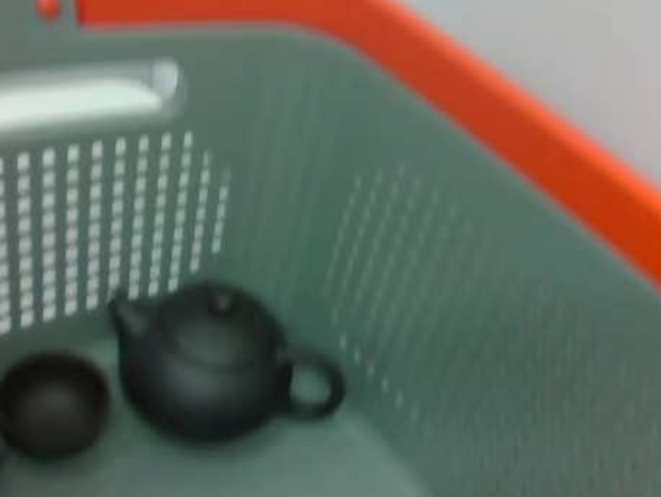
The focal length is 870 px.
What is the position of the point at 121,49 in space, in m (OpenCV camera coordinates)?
(-0.082, -0.078, 0.345)

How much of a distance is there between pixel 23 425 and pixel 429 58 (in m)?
0.245

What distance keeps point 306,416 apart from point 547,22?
0.755ft

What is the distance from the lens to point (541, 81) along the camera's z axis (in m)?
0.418

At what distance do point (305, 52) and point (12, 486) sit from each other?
0.768 feet

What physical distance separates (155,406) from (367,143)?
161mm

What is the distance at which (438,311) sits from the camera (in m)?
0.399

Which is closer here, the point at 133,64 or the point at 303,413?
the point at 133,64

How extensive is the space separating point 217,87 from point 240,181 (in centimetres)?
5.9

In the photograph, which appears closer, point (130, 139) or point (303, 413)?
point (130, 139)

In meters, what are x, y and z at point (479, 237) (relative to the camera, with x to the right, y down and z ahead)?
(0.062, -0.005, 0.364)

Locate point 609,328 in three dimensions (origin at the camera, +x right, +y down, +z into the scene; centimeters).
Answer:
(10.4, 3.0, 32.6)

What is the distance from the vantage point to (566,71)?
0.407 metres

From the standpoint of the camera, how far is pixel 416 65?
0.373 meters

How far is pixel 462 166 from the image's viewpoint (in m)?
0.361

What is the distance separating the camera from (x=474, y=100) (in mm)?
352

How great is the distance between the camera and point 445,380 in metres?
0.408

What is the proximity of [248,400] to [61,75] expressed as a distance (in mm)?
177

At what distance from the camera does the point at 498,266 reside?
360mm

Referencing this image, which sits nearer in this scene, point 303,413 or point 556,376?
point 556,376

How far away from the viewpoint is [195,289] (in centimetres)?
43.7
